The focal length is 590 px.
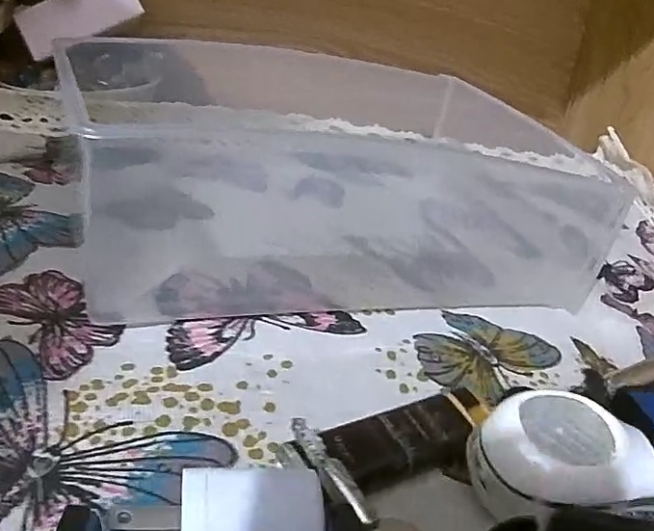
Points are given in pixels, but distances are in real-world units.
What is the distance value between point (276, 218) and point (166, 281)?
0.141 feet

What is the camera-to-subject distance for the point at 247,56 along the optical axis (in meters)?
0.32

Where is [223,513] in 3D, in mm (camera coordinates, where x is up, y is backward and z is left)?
(-46, -103, 19)

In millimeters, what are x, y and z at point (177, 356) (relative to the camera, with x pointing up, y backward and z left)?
(-30, -191, 50)

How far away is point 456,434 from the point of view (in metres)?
0.18

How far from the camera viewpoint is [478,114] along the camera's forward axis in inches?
14.48

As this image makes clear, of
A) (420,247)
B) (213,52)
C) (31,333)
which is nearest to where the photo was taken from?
(31,333)

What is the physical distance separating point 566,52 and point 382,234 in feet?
1.47

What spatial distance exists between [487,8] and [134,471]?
19.52 inches

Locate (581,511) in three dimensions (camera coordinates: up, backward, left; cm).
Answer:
(-6.4, -14.5, -7.4)

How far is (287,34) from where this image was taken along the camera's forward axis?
44.0 centimetres

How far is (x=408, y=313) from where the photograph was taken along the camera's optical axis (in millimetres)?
251

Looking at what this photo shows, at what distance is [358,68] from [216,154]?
205 millimetres

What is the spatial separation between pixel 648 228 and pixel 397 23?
27.4cm

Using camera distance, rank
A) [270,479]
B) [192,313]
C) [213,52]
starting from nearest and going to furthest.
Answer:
[270,479] → [192,313] → [213,52]

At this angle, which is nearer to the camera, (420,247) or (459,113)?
(420,247)

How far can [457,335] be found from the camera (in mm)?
245

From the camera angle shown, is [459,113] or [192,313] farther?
[459,113]

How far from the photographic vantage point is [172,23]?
40.1 cm

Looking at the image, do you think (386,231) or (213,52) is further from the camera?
(213,52)

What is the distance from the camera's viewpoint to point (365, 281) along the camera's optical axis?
0.767ft

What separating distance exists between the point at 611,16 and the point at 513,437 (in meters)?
0.51

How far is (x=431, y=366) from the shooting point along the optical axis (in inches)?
8.79
